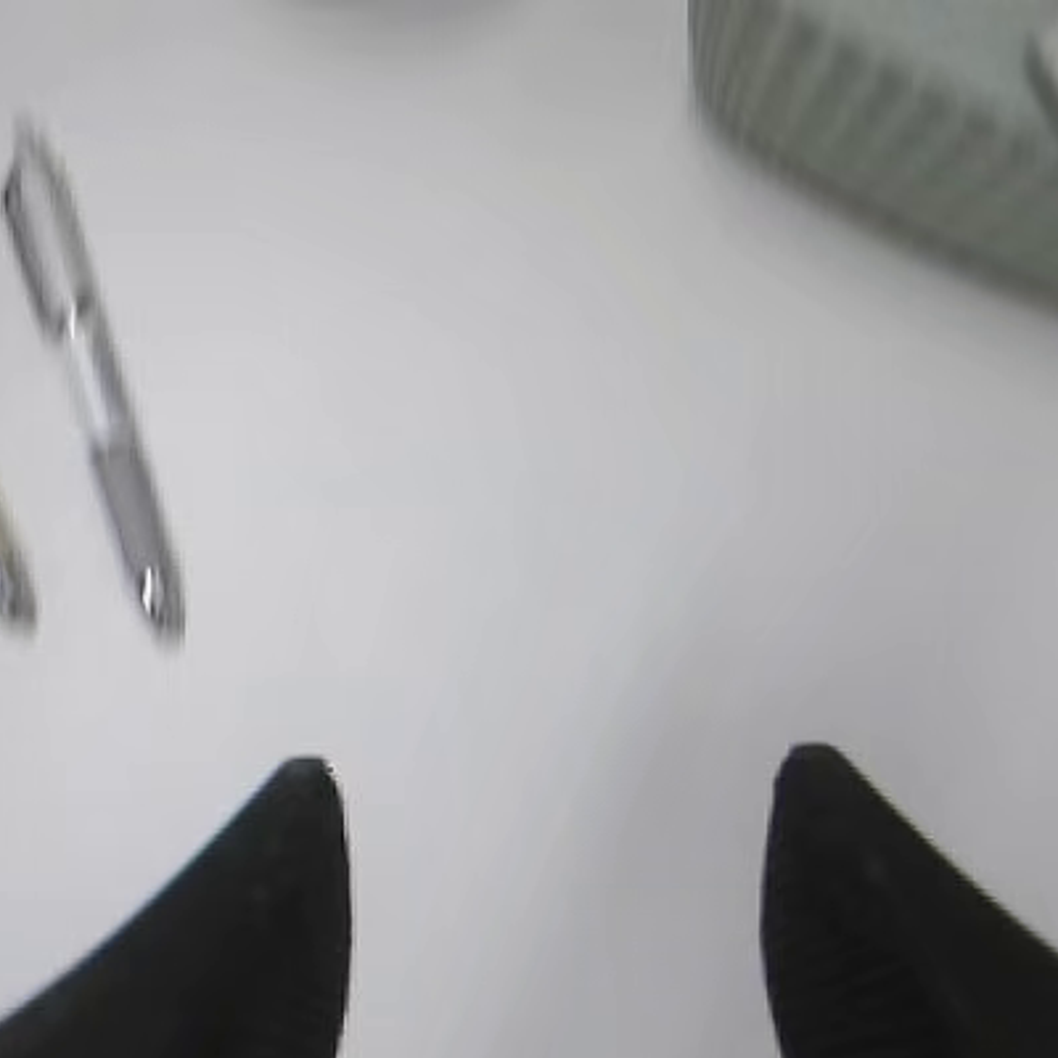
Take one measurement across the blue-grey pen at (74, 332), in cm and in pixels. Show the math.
Real size ≈ 13.0 cm
Edge pixels: (18, 135), (162, 636)
Apparent size = √((162 - 18)² + (636 - 135)²) = 521 px
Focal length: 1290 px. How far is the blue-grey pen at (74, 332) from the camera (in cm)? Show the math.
Depth = focal length × real size / apparent size = 1290 × 13.0 / 521 = 32.2 cm
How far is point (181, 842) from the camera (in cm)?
31.5
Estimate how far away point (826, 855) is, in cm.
10.1
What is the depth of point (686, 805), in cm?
33.3
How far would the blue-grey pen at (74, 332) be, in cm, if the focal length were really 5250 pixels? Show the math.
Depth = focal length × real size / apparent size = 5250 × 13.0 / 521 = 131.0 cm
